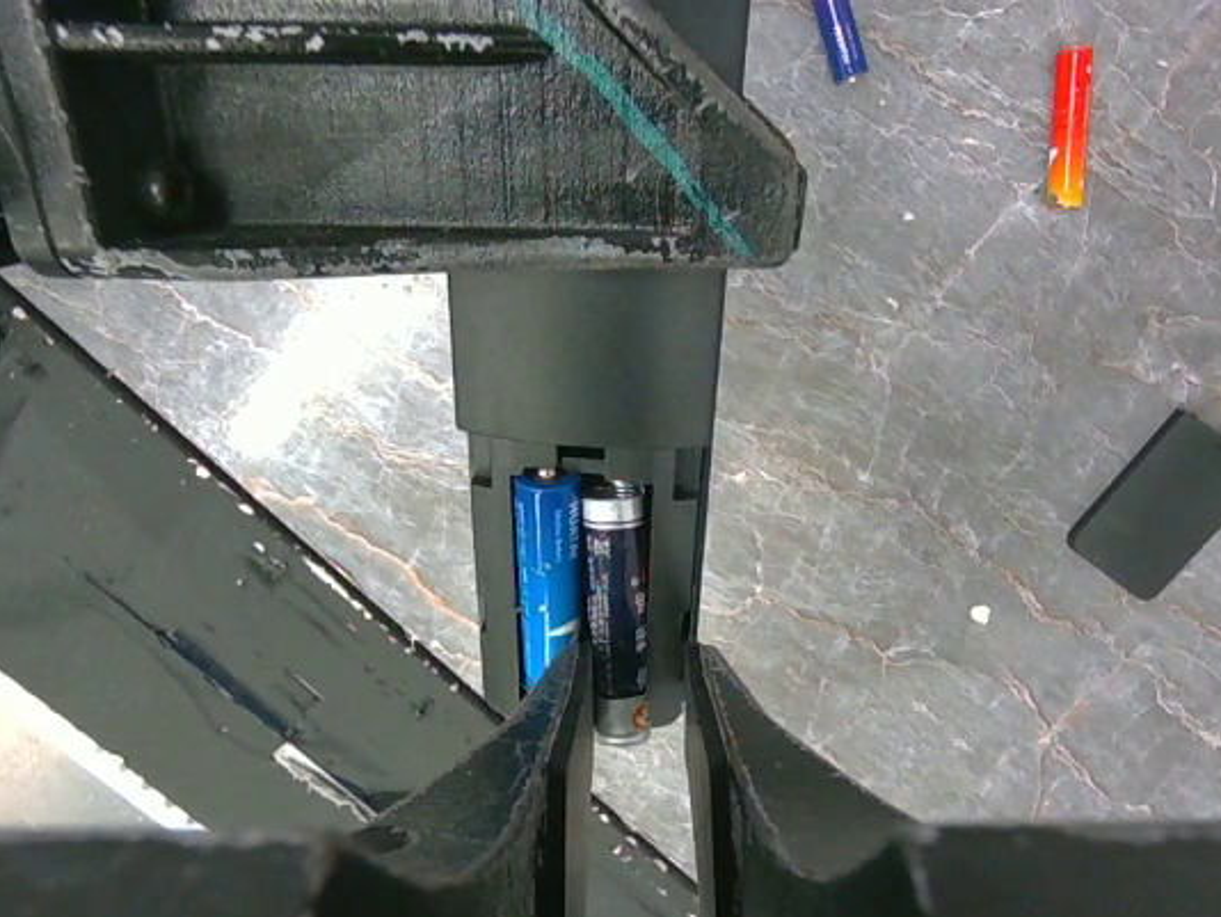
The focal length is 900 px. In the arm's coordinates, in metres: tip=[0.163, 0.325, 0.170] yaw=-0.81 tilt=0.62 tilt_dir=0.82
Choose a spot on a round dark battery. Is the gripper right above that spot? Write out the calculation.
Round dark battery: pixel (618, 572)
Where the gripper would land: (636, 659)
Gap right in the picture ≈ -0.002 m
Gap up in the picture ≈ 0.017 m
Picture right, in the arm's axes = (cos(yaw), sin(yaw)) = (cos(-0.81), sin(-0.81)) = (0.689, -0.724)
Picture up, in the arm's axes = (-sin(yaw), cos(yaw)) = (0.724, 0.689)
Move = gap right × picture right + gap up × picture up = -0.002 × (0.689, -0.724) + 0.017 × (0.724, 0.689) = (0.011, 0.013) m
Goal = tip + move = (0.163, 0.325) + (0.011, 0.013) = (0.174, 0.338) m
Length of the move = √(0.011² + 0.013²) = 0.017 m
Lined up (within 0.02 m)? 0.017 < 0.02, so yes
